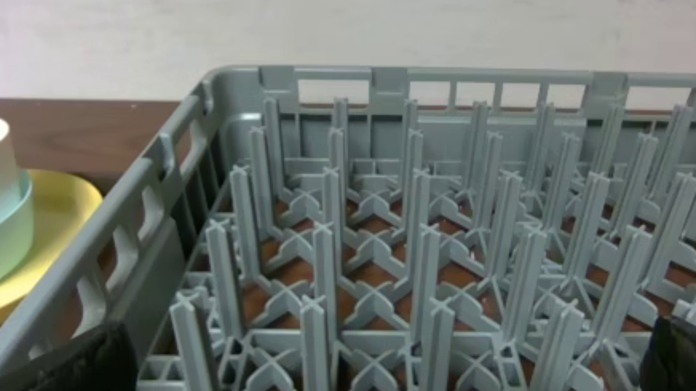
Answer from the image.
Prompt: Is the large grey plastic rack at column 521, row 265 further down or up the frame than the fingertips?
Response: up

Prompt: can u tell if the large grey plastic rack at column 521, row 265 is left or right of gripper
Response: right

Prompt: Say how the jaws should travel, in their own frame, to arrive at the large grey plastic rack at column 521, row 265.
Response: right by 0.075 metres / down by 0.088 metres / forward by 0.161 metres

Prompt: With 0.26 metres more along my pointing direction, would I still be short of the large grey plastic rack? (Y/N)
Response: N

